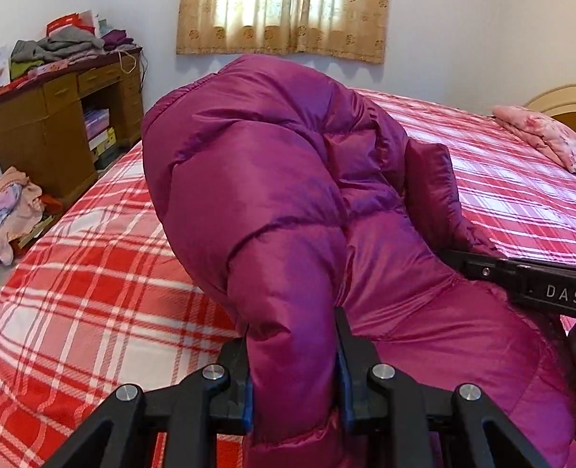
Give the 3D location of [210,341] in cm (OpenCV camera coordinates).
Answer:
(-5.9, 8.2, 20.7)

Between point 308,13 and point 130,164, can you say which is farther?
point 308,13

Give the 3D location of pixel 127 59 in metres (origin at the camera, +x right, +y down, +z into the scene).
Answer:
(-1.103, -1.199, 1.520)

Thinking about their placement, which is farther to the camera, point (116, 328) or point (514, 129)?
point (514, 129)

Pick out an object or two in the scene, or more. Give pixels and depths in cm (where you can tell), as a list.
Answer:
- wooden desk (56, 131): 103.9 cm
- purple jacket (293, 197): 11.9 cm
- pink pillow (544, 136)

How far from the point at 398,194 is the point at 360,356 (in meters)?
0.129

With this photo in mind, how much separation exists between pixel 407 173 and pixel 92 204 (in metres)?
0.394

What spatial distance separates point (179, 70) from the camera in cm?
183.1

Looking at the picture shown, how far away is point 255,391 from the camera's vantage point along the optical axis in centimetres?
7.7

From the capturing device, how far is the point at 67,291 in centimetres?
22.4

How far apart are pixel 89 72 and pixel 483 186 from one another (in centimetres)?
186.6

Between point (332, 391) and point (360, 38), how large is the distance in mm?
2165

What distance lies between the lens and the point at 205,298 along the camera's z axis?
0.790ft

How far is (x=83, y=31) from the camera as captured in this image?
1.119 m

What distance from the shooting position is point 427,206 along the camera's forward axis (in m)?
0.179

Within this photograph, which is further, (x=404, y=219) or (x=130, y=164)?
(x=130, y=164)

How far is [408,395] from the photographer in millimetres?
63

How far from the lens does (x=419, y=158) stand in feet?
0.594
